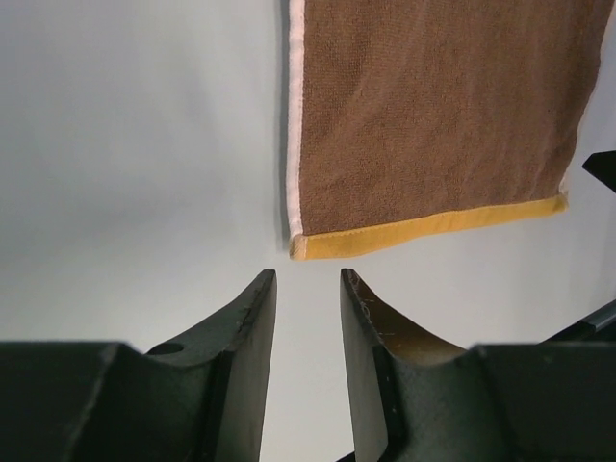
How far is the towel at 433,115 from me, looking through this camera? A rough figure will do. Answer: Approx. 9 in.
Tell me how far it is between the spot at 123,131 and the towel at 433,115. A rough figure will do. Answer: Approx. 7 in.
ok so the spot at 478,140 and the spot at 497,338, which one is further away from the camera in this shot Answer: The spot at 497,338.
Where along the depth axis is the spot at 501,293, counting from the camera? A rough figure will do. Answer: Approx. 13 in.
